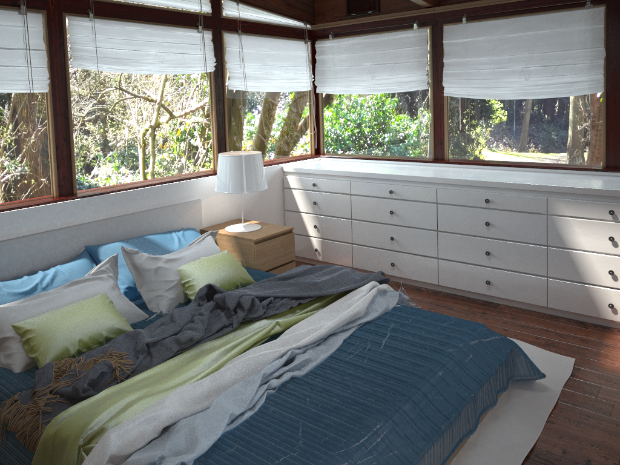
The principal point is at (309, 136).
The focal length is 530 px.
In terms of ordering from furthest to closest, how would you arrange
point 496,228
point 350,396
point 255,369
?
point 496,228
point 255,369
point 350,396

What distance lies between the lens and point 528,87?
13.5 feet

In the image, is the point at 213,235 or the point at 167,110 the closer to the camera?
the point at 213,235

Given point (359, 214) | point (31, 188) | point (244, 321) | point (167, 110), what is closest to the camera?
point (244, 321)

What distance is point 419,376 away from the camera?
225cm

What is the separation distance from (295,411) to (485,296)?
7.33ft

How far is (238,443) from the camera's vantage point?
1840 mm

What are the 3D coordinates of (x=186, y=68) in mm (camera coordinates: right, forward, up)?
(-971, 4164, 535)

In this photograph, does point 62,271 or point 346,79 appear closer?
point 62,271

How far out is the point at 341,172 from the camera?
449 cm

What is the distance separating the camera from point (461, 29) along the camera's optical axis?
4.40 meters

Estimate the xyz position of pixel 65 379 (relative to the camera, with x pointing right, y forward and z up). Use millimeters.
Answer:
(-1020, 2200, -1011)

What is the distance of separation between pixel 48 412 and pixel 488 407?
185cm

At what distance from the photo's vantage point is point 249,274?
3.65 m

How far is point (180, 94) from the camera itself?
4.17 meters

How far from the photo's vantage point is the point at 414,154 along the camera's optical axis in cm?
485

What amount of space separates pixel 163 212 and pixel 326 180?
1.43 meters

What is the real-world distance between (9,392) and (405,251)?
9.17 feet

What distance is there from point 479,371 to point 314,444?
0.96 metres

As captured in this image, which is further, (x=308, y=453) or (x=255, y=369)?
(x=255, y=369)

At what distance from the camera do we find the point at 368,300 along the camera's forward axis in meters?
2.84

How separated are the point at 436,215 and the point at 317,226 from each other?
1.16 metres

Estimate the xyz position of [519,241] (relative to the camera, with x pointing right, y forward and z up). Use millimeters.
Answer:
(1440, 3625, -722)
